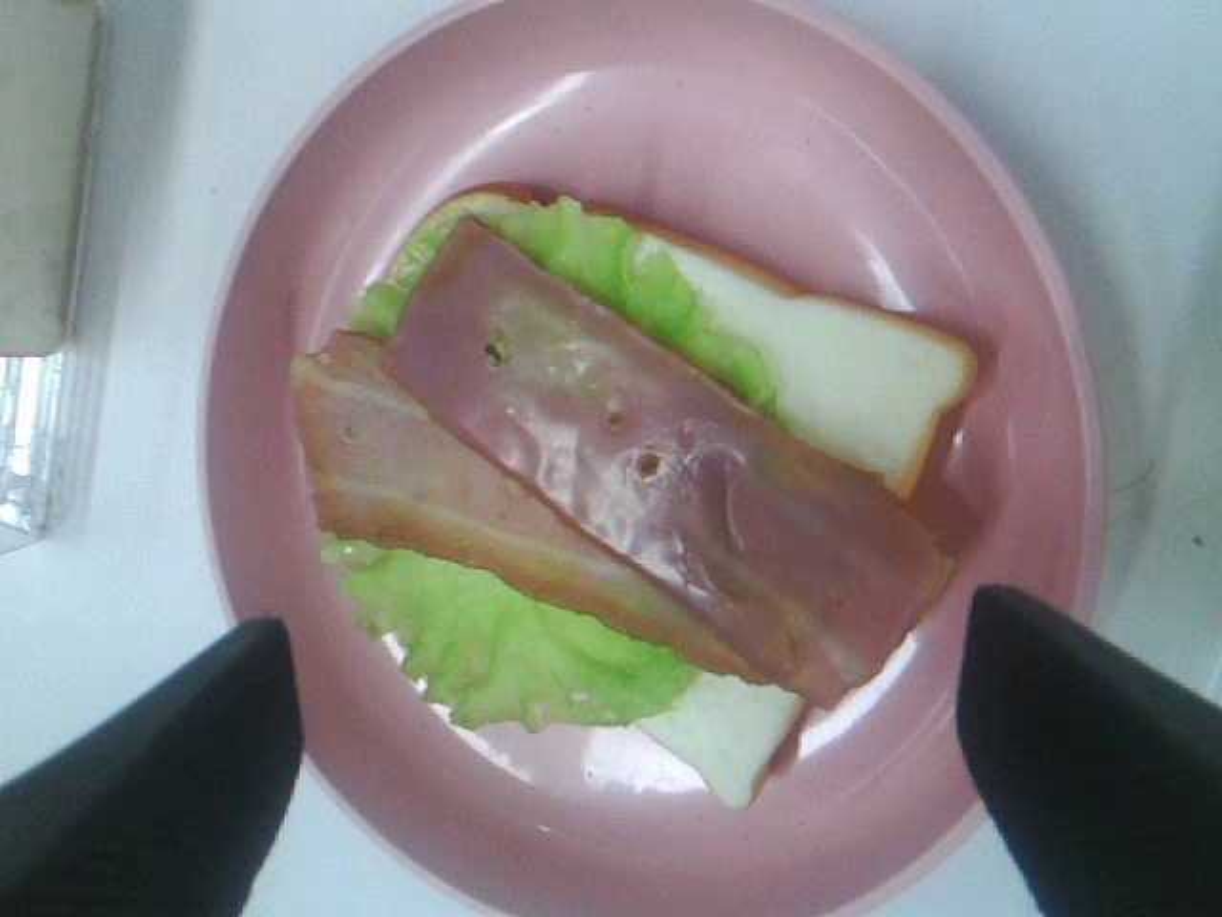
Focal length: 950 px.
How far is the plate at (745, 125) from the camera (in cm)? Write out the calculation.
Physical size: about 19.9 cm
Opposite edges: (205, 458), (1100, 458)
Size in pixels = 1100 - 205 = 895 px
Depth = focal length * physical size / size in pixels = 950 * 19.9 / 895 = 21.1 cm
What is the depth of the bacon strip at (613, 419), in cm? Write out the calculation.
Physical size: about 12.2 cm
Opposite edges: (427, 277), (900, 638)
Size in pixels = sqrt((900 - 427)^2 + (638 - 277)^2) = 595 px
Depth = focal length * physical size / size in pixels = 950 * 12.2 / 595 = 19.5 cm
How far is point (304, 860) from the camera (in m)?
0.267
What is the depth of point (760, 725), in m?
0.196
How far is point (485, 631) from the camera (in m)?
0.220
